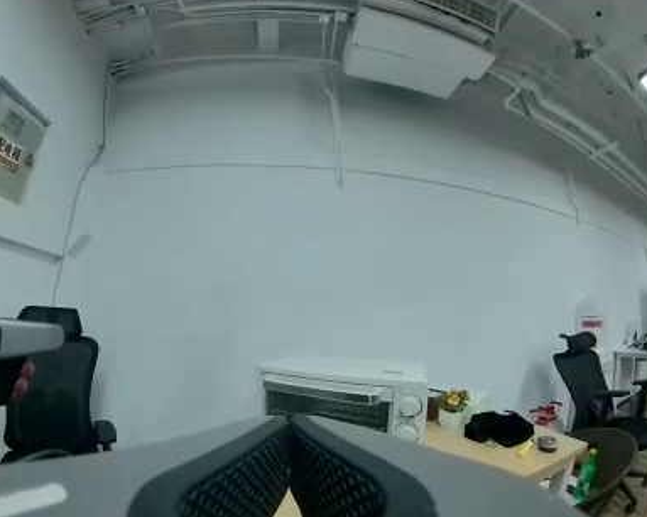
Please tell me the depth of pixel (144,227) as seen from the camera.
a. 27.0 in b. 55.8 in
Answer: b
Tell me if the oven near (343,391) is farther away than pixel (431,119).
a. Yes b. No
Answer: b
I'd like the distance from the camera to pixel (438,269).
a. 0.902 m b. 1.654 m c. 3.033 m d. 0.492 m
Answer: b
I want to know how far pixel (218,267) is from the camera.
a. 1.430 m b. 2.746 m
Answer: a
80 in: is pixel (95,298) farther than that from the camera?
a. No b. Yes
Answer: a
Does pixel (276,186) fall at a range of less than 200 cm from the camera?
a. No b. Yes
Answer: b
